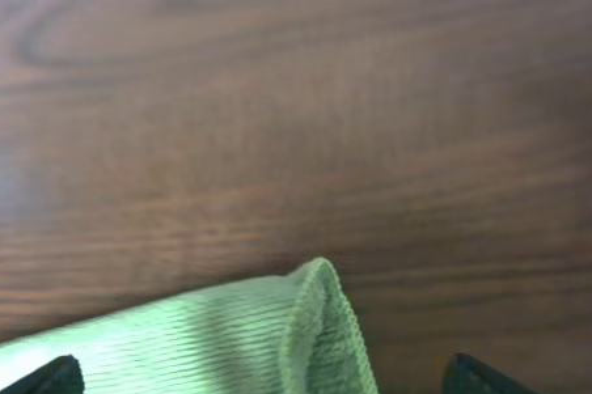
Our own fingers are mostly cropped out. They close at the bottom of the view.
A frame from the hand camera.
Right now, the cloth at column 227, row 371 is 43 mm from the gripper tips.
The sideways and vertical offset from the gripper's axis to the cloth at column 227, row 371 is 9 mm to the left and 25 mm down.
